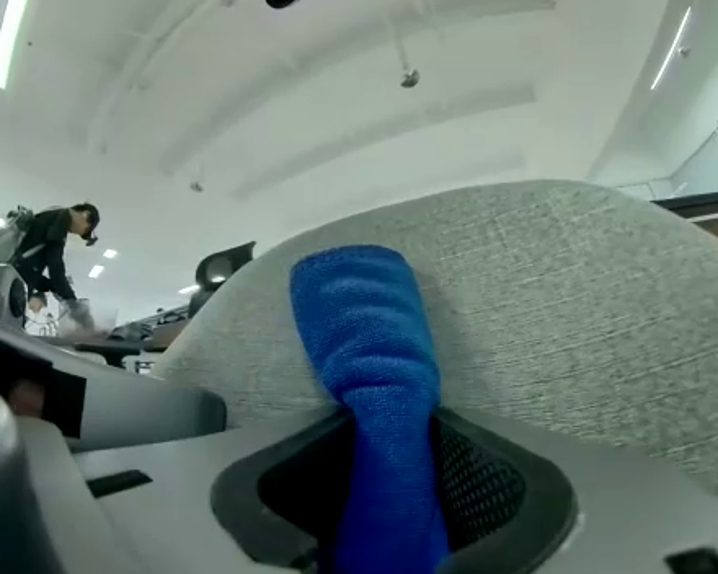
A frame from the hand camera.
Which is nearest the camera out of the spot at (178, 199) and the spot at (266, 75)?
spot at (266, 75)

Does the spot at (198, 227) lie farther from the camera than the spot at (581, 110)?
yep

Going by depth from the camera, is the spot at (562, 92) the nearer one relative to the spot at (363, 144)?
yep

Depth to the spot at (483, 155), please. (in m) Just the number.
3.49

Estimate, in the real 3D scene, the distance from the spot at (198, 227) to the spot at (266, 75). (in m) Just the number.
3.52

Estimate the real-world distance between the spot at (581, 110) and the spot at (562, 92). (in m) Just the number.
0.42

